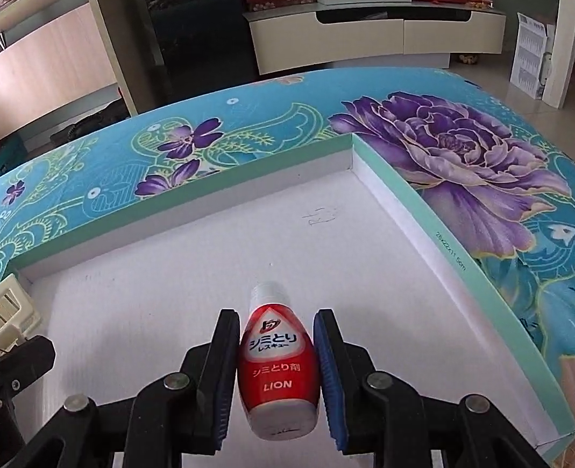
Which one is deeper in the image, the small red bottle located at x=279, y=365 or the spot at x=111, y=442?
The small red bottle located at x=279, y=365
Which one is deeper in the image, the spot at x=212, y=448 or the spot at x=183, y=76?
The spot at x=183, y=76
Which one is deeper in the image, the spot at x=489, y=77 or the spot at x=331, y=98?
The spot at x=489, y=77
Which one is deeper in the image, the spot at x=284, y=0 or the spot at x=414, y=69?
The spot at x=284, y=0
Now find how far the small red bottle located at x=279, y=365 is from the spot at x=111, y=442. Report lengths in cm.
About 5.6 cm
